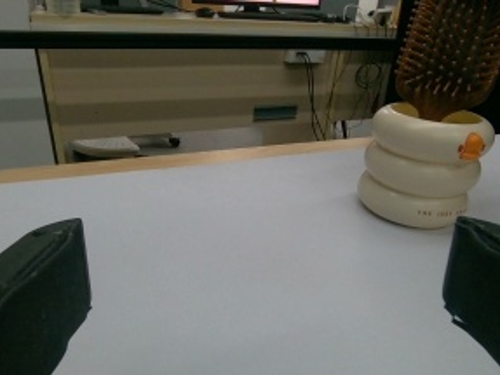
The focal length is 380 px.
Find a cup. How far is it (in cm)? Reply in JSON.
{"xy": [424, 166], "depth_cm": 32.7}
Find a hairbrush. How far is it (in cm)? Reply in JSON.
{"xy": [453, 53], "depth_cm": 32.9}
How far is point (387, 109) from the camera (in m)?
0.352
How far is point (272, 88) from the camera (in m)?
1.595
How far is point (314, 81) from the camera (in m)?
1.639
